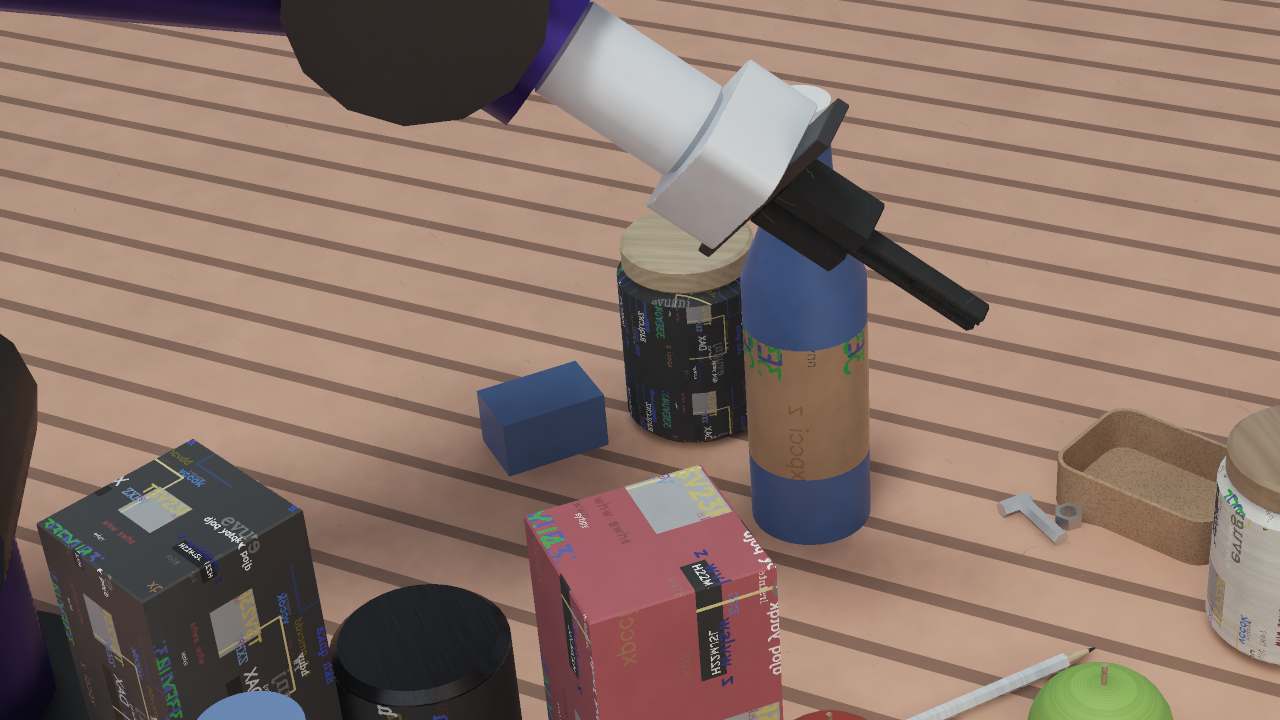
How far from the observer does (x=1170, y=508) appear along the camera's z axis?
43.66 inches

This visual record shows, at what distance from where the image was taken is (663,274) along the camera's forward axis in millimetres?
1130

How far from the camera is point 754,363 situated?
1.07 meters

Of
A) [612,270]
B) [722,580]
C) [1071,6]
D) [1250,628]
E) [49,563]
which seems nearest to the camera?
[722,580]

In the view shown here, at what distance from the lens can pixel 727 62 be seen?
1569 millimetres

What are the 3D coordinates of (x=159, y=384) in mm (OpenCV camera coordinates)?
(-274, 14, 1273)

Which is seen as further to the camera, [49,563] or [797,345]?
[797,345]

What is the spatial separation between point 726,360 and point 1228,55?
1.814 ft

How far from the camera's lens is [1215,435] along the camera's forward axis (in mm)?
1162

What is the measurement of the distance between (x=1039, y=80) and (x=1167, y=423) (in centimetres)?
44.3

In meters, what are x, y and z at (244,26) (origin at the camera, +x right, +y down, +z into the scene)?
(-0.154, -0.130, 0.872)

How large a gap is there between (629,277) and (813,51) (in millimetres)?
477

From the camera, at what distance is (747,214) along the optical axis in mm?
909

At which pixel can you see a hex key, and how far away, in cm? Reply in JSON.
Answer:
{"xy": [1032, 515], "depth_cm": 110.7}

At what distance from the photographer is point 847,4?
1.64 meters

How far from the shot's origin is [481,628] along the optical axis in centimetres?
90.2

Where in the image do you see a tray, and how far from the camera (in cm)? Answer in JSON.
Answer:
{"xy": [1144, 482], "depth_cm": 112.8}

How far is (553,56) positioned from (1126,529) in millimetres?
402
